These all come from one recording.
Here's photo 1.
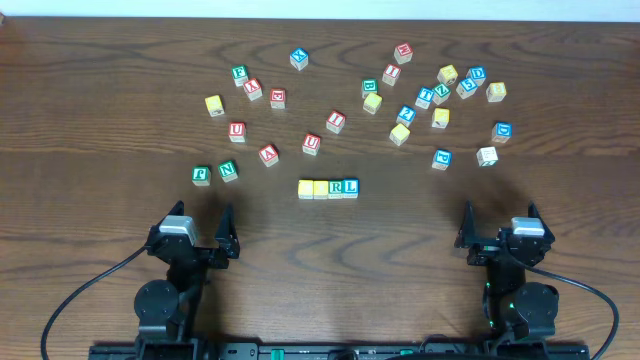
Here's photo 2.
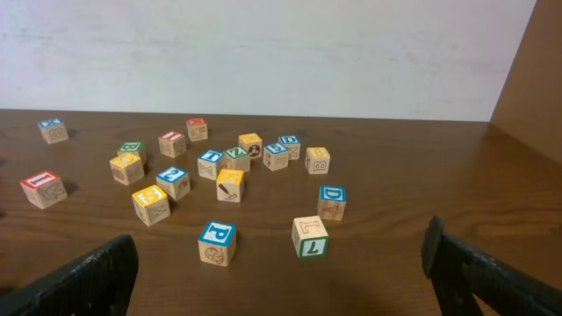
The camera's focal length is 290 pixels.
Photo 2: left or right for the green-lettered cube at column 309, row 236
right

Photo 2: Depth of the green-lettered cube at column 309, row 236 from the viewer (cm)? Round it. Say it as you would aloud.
twenty-nine centimetres

